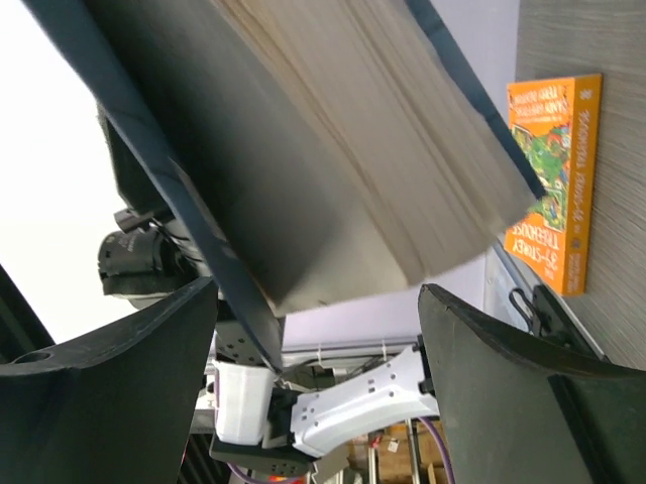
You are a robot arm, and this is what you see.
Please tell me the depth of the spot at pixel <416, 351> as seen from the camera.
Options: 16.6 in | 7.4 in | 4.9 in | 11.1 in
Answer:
16.6 in
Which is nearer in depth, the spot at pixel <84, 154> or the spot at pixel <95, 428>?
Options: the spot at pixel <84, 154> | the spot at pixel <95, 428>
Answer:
the spot at pixel <95, 428>
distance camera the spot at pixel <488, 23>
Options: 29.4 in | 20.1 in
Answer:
20.1 in
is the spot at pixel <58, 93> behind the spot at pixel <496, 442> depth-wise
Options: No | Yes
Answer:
Yes
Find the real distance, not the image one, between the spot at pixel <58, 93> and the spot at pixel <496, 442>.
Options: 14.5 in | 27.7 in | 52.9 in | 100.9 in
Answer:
27.7 in
